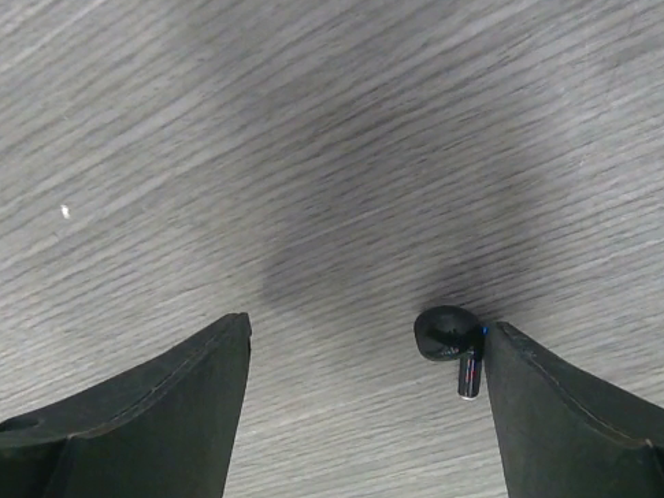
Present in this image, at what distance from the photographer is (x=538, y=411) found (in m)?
0.10

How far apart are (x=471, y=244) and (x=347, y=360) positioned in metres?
0.05

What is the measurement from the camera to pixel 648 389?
141 millimetres

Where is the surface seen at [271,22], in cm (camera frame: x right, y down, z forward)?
(-1.4, -5.4, 13.2)

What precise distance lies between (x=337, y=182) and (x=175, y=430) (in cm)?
7.3

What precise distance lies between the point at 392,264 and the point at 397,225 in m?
0.01

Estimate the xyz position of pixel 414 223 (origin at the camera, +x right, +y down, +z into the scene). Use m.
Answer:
(0.022, -0.007, 0.141)

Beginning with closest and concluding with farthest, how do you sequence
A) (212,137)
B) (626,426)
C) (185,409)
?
(626,426), (185,409), (212,137)

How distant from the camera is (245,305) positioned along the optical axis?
0.532ft

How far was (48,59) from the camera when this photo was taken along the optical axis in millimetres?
149

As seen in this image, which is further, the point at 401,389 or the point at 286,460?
the point at 286,460

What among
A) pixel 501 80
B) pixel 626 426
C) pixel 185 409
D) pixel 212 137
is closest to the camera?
pixel 626 426

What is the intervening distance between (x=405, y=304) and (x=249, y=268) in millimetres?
46

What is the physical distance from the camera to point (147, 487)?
0.281 ft

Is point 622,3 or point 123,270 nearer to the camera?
point 622,3

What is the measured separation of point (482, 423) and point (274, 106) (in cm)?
10.9

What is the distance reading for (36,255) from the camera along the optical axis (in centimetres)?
17.4

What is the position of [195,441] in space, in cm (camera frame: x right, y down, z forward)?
(-2.7, 3.8, 10.7)

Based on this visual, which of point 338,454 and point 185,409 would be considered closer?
point 185,409

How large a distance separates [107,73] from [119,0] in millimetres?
18

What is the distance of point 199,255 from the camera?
0.524 ft

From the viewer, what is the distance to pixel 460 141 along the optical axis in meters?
0.13

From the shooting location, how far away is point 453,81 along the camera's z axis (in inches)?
4.97
